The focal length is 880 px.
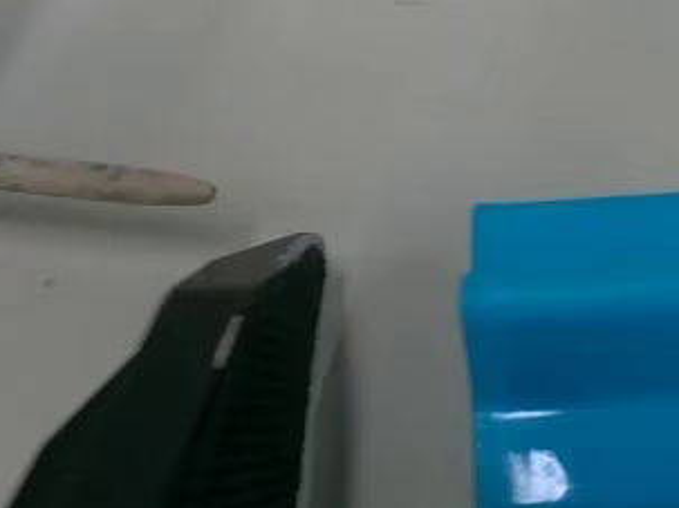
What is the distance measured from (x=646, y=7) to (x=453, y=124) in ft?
0.112

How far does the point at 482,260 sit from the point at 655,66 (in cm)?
5.5

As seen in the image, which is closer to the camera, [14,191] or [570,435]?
[570,435]

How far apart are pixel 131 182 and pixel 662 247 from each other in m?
0.063

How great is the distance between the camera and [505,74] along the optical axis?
0.398 feet

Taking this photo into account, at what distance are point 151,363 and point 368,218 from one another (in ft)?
0.155

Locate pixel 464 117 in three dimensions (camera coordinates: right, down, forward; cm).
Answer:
(1.7, -1.9, 11.9)

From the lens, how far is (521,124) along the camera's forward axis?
4.60 inches

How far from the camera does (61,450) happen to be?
0.227ft

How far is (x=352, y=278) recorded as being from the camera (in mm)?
109

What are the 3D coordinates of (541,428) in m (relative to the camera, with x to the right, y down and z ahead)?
(0.018, 0.016, 0.079)

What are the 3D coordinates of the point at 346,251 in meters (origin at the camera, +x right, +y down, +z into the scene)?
(0.001, 0.000, 0.112)

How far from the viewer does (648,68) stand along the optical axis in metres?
0.117

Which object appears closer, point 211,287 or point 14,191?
point 211,287

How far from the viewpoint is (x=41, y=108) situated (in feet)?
0.456

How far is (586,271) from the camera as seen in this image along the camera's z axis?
7.7 centimetres

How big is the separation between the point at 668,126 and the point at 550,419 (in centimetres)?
5.2

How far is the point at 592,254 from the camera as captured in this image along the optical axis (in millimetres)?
79

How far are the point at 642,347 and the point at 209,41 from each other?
8.8cm

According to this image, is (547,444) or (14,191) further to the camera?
(14,191)

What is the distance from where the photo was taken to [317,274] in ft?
0.328
